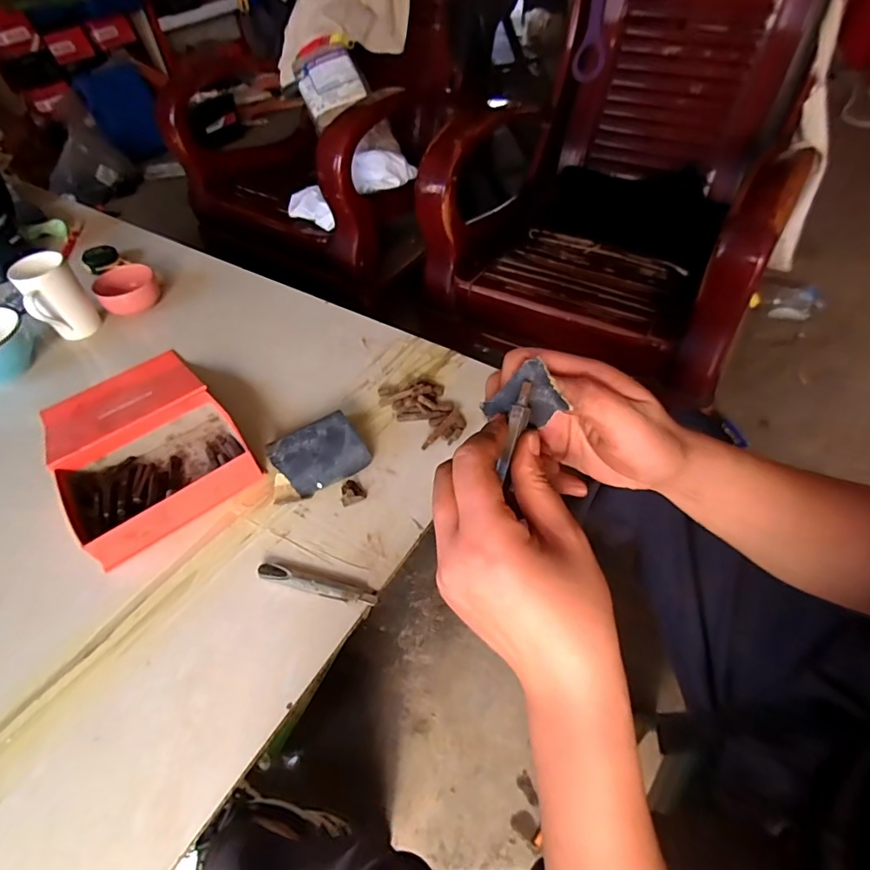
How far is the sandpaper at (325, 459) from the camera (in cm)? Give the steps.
Edges: (279, 473), (359, 434)
Real size across the line of sight ≈ 11.7 cm
Size in the image = √((359 − 279)² + (473 − 434)²) = 89 px
Focal length ≈ 500 px
Distance from the camera = focal length × real size / size in the image = 500 × 11.7 / 89 = 65.7 cm
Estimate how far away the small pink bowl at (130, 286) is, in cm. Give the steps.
Edges: (92, 289), (161, 289)
Real size across the line of sight ≈ 12.4 cm
Size in the image = 161 − 92 = 69 px
Distance from the camera = focal length × real size / size in the image = 500 × 12.4 / 69 = 89.9 cm
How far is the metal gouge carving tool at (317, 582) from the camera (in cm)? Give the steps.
Edges: (257, 567), (377, 602)
Real size across the line of sight ≈ 13.8 cm
Size in the image = √((377 − 257)² + (602 − 567)²) = 125 px
Distance from the camera = focal length × real size / size in the image = 500 × 13.8 / 125 = 55.2 cm
